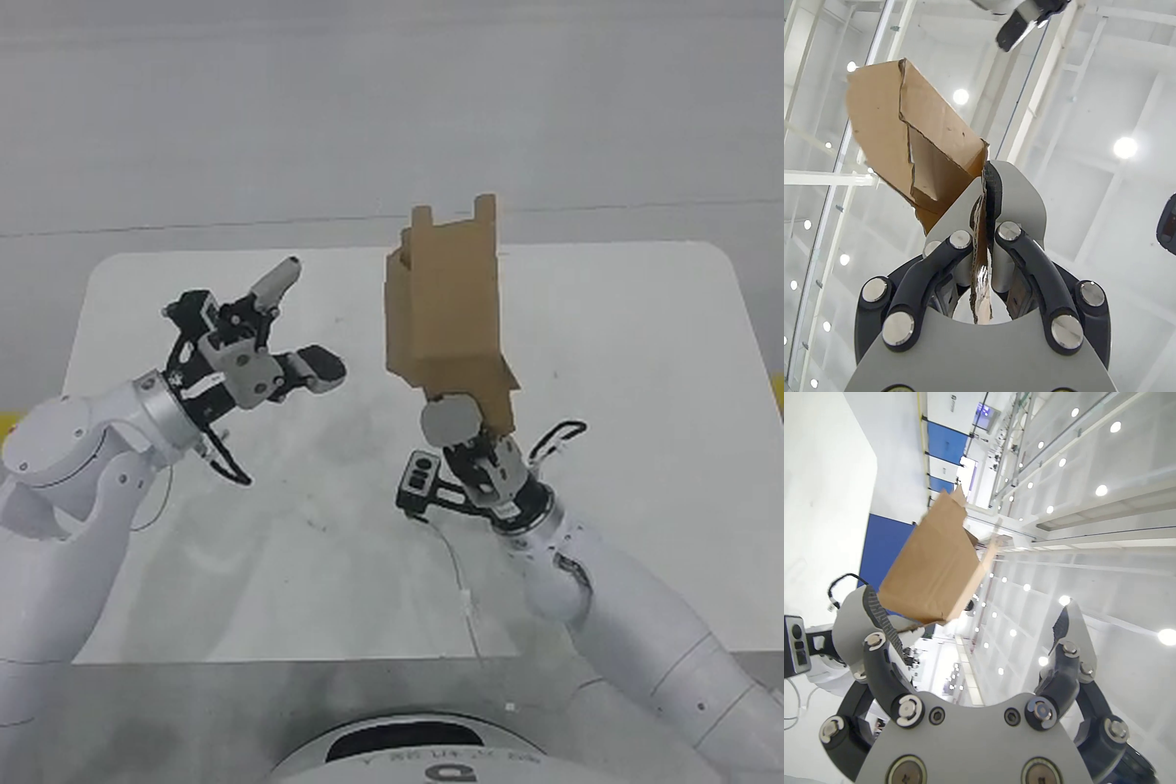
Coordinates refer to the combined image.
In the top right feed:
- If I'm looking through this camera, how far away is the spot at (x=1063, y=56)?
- about 3.0 m
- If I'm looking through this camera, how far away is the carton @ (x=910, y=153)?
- about 0.1 m
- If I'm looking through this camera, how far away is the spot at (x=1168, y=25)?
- about 2.3 m
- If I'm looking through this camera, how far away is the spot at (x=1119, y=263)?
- about 3.1 m
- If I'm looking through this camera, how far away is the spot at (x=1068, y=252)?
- about 3.5 m
